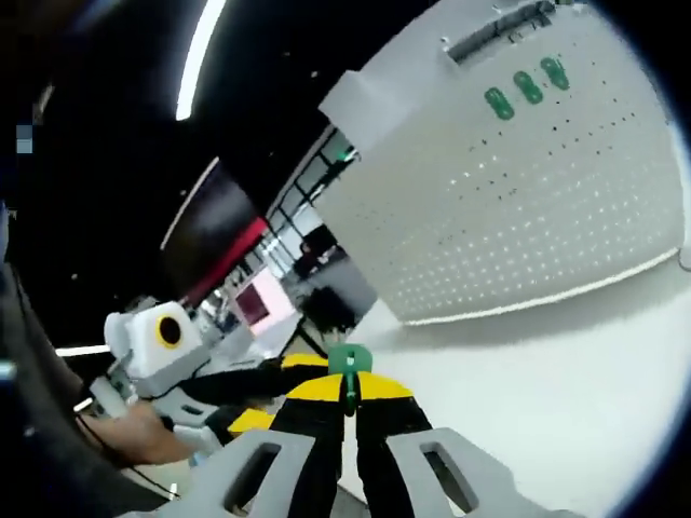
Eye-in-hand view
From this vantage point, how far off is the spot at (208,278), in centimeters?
78.4 cm
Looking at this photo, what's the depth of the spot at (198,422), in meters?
0.090 m
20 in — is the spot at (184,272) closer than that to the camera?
No
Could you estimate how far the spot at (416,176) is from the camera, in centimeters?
32.1 cm
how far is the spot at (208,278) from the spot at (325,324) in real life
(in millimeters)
2240 mm
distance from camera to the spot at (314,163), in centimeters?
407.6 cm
